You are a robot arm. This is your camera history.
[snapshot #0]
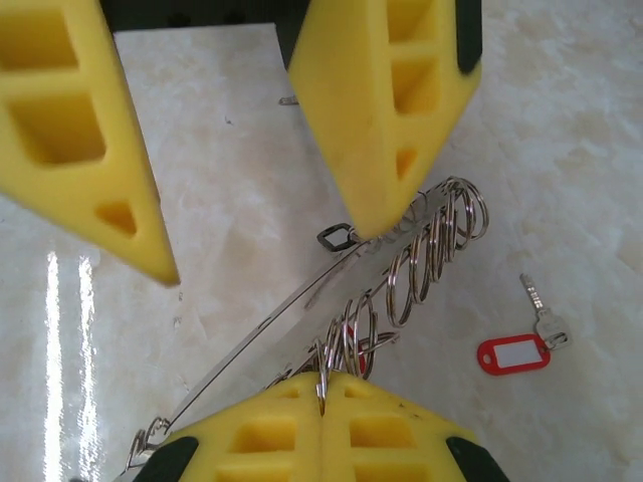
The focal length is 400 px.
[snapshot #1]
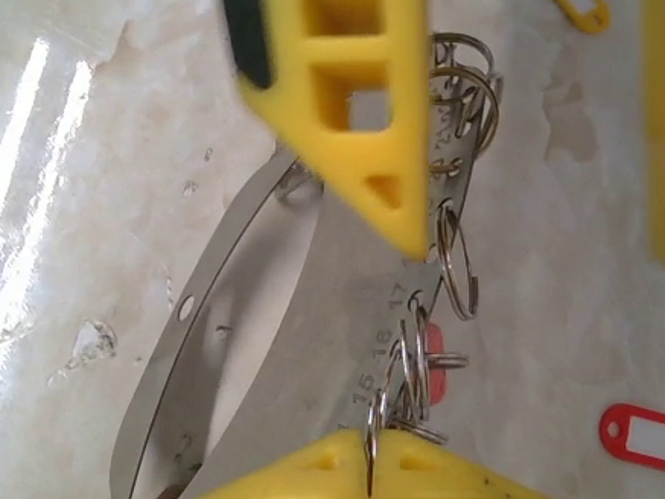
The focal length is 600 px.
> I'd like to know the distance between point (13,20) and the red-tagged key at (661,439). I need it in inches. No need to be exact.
12
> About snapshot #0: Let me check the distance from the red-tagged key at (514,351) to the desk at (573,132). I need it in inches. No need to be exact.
9
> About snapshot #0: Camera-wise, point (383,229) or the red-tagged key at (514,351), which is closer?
point (383,229)
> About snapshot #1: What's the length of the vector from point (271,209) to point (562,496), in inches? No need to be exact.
6
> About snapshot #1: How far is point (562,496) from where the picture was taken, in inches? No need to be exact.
9
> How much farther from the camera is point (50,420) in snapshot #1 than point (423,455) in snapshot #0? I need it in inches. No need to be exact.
6
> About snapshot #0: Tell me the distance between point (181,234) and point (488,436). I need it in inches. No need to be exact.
9
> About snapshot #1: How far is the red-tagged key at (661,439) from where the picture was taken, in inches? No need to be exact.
9
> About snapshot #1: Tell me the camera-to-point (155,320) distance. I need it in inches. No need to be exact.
8
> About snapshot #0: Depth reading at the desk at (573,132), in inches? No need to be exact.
14
